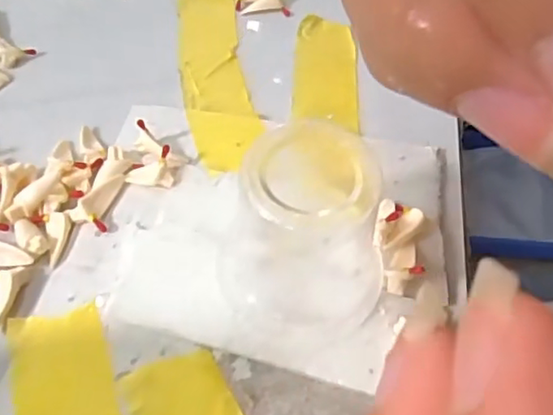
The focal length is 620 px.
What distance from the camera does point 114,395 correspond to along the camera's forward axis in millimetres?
130

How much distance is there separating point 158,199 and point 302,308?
0.047 meters

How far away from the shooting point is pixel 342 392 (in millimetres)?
131

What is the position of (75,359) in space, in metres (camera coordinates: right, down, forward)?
(-0.043, 0.032, 0.133)

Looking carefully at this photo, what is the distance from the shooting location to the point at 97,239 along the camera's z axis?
15.3cm

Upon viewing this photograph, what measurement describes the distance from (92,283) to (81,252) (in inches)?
0.40

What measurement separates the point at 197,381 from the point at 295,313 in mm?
25

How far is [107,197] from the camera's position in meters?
0.157

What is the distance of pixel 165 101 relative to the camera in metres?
0.183

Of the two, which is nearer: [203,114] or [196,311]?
[196,311]

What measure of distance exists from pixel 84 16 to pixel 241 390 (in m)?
0.143

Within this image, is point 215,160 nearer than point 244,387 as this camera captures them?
No

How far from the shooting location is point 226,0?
0.211 meters

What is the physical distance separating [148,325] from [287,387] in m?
0.033

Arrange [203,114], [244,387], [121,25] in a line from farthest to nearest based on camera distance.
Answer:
[121,25] → [203,114] → [244,387]

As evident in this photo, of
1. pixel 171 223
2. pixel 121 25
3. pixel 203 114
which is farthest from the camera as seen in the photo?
pixel 121 25

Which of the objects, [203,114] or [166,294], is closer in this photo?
[166,294]

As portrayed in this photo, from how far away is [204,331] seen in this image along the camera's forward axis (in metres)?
0.136

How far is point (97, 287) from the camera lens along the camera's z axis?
14.4 cm

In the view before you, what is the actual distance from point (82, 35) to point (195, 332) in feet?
0.391

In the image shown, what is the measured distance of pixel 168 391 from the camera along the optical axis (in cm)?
13.0

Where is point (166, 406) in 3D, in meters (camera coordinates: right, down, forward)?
(-0.022, 0.040, 0.128)

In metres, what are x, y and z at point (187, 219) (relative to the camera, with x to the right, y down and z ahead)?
(-0.022, 0.003, 0.152)
